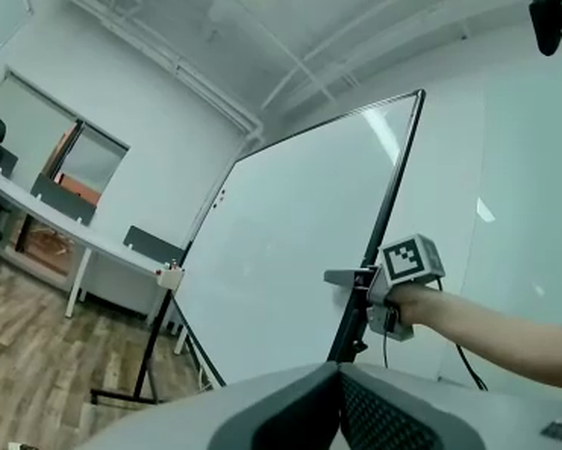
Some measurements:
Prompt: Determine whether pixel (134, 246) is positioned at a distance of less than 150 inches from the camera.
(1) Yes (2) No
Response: 1

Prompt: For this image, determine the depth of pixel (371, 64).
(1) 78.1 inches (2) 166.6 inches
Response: 1

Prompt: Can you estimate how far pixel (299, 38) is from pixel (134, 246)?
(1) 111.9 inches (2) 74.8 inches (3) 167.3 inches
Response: 1

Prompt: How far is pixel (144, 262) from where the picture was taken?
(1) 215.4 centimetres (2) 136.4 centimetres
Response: 1

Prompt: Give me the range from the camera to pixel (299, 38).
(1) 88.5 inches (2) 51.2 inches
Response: 1

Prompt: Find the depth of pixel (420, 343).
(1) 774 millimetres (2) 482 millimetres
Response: 2

